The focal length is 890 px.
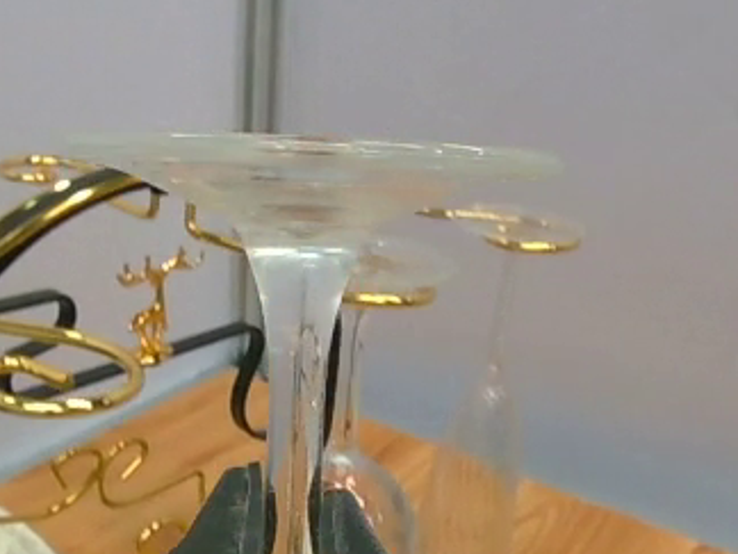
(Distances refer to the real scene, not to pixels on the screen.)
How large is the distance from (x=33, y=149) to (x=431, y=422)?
1.374 ft

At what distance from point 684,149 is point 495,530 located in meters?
0.335

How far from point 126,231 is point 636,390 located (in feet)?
1.437

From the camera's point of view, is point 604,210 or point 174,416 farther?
point 174,416

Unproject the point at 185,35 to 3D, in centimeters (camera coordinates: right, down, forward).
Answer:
(-15.3, -19.9, 75.8)

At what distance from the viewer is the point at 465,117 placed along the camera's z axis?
0.747 m

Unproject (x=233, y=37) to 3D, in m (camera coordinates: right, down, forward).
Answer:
(-0.121, -0.209, 0.809)

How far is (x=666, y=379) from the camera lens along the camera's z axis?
2.310ft

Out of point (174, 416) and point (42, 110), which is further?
point (174, 416)

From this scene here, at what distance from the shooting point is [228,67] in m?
0.815

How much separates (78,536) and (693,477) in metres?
0.474

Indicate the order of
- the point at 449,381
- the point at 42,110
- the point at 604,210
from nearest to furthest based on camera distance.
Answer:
the point at 42,110
the point at 604,210
the point at 449,381

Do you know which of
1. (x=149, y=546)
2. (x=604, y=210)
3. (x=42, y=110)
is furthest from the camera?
(x=604, y=210)

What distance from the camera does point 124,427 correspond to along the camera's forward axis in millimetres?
735

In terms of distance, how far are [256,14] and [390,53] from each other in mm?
131

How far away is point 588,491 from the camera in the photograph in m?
0.755

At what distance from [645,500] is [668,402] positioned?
0.290 ft

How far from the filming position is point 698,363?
0.689 m

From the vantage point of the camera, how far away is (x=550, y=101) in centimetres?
70.8

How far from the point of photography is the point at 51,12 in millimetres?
640

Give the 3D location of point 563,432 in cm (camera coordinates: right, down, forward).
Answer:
(16.4, 13.2, 75.8)

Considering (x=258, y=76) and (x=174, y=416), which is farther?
(x=258, y=76)

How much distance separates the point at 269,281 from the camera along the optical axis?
0.395ft
